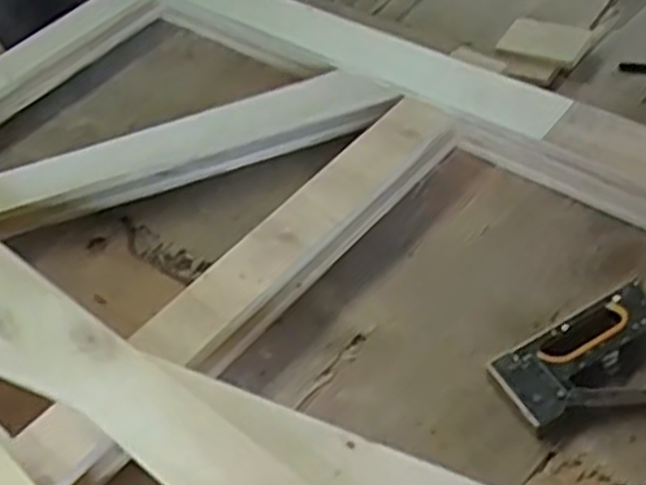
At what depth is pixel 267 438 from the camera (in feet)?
2.262

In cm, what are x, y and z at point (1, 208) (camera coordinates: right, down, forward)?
(-37.7, -4.0, 102.0)

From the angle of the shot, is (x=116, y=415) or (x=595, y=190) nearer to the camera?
(x=116, y=415)

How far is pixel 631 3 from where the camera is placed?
108.1 cm

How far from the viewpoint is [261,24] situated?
115.8 centimetres

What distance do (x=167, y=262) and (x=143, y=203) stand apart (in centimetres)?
11.1

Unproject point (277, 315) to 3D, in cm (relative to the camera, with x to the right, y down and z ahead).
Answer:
(-4.6, 7.3, 86.2)

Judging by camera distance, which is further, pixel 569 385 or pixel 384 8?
pixel 384 8

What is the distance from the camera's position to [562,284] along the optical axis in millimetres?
843

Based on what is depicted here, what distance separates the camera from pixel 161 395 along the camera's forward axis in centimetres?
72.9

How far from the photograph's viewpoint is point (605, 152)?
0.844 metres

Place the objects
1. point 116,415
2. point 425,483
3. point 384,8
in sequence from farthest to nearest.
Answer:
point 384,8, point 116,415, point 425,483

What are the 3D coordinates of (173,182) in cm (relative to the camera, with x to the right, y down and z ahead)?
(-17.8, -7.1, 102.7)

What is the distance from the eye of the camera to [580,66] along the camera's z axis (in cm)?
102.7

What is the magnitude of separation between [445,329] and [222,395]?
235 millimetres

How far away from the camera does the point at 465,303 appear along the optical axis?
0.841m

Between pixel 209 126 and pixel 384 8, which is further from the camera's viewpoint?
pixel 384 8

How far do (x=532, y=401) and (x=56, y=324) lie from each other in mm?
438

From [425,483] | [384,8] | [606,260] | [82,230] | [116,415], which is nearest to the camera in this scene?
[425,483]

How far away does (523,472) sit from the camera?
73.1cm

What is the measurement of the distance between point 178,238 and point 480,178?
1.149 feet

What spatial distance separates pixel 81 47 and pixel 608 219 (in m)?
0.779

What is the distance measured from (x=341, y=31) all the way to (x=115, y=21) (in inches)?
14.21
